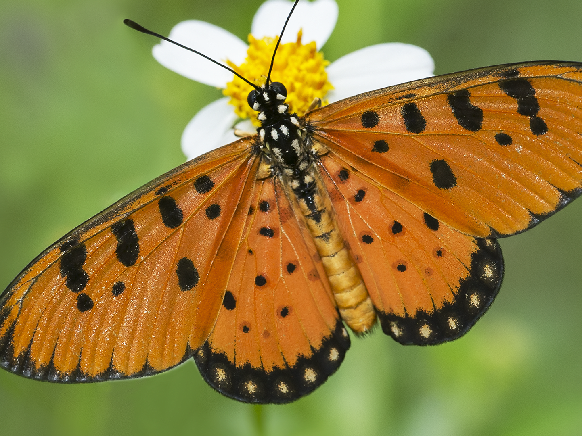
Please determine how far apart the white flower at pixel 311,65 and the tawny coster butterfly at pixel 316,230 are. I need it in centimetres. Format: JSON
Answer: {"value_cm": 1.9}
